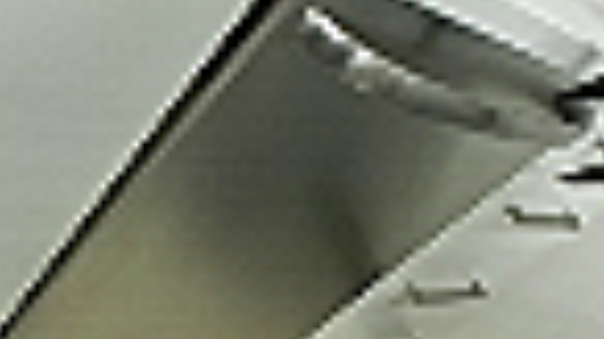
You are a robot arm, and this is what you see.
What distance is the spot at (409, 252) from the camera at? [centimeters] 116.0 centimeters
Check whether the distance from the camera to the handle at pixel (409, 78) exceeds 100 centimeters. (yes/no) no
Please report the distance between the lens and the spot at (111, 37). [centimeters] 51.8 centimeters
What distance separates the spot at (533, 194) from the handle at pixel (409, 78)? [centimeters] 62.9 centimeters
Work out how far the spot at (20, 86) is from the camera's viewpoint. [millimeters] 518 millimeters
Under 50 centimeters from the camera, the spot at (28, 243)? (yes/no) no
